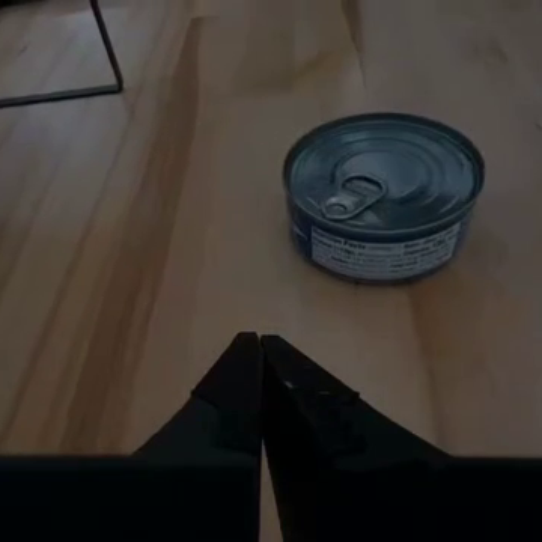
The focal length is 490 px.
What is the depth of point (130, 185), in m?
0.290
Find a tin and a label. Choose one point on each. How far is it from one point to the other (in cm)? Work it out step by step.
Tin: at (386, 167), depth: about 21.4 cm
Label: at (362, 261), depth: about 20.4 cm
Difference across the image: about 4.3 cm
Depth difference = 21.4 - 20.4 = 1.0 cm
Total distance = sqrt(difference across the image^2 + depth difference^2) = sqrt(4.3^2 + 1.0^2) = 4.4 cm
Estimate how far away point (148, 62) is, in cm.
39.8
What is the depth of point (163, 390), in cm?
19.6
